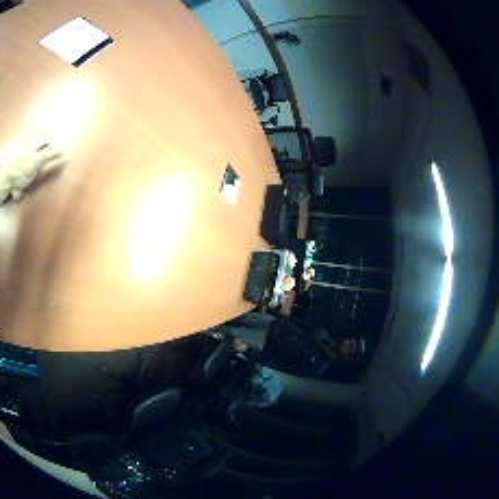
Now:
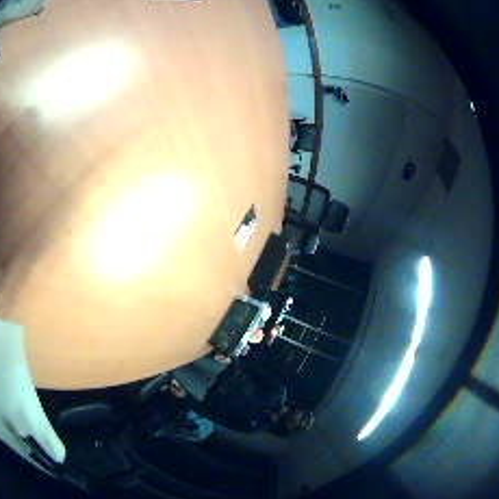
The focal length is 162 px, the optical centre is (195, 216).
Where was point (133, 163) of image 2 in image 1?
[119, 167]
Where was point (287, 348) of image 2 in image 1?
[331, 293]
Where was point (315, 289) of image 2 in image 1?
[344, 230]
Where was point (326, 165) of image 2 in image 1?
[306, 107]
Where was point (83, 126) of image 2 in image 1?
[85, 159]
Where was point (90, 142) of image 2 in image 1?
[92, 165]
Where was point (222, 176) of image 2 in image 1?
[186, 153]
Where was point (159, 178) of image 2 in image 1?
[138, 170]
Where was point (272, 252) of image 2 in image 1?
[274, 203]
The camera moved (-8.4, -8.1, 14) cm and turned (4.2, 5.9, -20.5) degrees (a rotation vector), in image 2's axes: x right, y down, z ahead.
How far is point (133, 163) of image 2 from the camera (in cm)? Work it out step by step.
In image 1: (119, 167)
Lens distortion: too large to triangulate
Depth ~ 21.4 cm
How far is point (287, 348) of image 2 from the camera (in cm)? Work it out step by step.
In image 1: (331, 293)
Lens distortion: too large to triangulate
Depth ~ 326.0 cm
